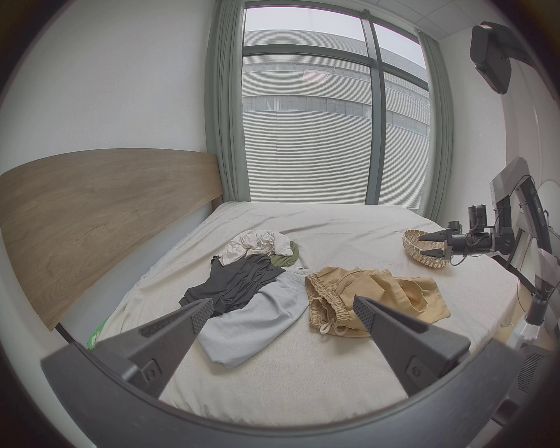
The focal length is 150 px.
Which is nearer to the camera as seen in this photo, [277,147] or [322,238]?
[322,238]

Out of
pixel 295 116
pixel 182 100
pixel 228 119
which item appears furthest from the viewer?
pixel 295 116

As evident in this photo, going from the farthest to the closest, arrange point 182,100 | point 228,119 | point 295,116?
point 295,116
point 228,119
point 182,100

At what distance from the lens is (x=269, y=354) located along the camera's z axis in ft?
0.883

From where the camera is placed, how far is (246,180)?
1378 millimetres

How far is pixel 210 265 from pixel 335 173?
144.4cm

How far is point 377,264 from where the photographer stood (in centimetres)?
55.1

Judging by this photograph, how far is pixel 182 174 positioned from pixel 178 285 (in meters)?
0.661

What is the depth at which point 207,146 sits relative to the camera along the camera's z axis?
123.6cm

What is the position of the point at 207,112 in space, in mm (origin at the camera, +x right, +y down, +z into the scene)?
(-658, -1022, 1103)

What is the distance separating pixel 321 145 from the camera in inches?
54.30

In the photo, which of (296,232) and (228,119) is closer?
(296,232)

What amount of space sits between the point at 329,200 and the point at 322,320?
1.403 meters

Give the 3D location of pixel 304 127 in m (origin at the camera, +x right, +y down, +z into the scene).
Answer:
(0.246, -0.944, 1.311)

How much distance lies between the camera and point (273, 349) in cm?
28.1

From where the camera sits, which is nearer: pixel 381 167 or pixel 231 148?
pixel 231 148

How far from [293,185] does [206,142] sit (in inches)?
37.31

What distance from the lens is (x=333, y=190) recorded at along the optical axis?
154.1 cm

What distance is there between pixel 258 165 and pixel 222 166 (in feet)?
1.160

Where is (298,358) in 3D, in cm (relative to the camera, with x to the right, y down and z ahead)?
(4.2, 29.2, 26.1)

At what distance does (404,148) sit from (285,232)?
5.482ft

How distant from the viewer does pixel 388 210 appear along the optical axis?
127.7 cm

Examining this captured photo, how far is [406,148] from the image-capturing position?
4.148 feet
